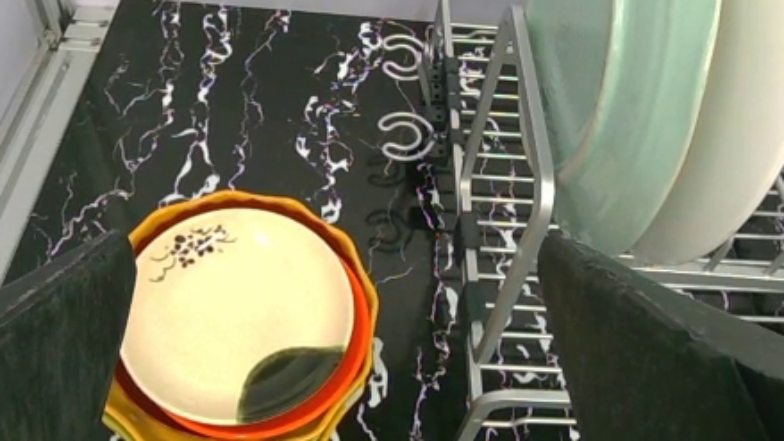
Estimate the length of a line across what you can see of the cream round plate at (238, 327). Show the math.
Physical size ≈ 14.9 cm
Edge pixels: (221, 424), (260, 209)
Size in pixels = √((260 - 221)² + (424 - 209)²) = 219 px
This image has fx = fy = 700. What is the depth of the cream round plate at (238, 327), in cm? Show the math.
Distance = focal length × physical size / size in pixels = 700 × 14.9 / 219 = 47.6 cm
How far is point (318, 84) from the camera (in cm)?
68.4
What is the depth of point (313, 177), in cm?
61.2
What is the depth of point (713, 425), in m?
0.08
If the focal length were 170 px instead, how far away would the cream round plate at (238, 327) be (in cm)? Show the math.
Distance = focal length × physical size / size in pixels = 170 × 14.9 / 219 = 11.6 cm
